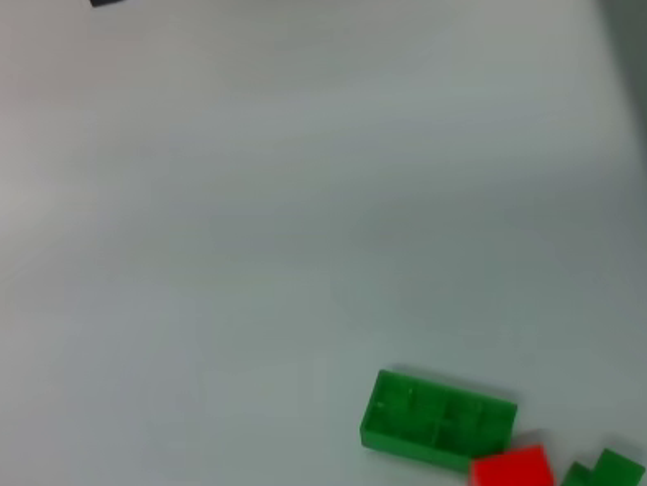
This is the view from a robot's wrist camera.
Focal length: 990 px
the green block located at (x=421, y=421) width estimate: 1.7 cm
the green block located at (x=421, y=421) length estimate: 3.1 cm
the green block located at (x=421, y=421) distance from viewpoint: 21.4 cm
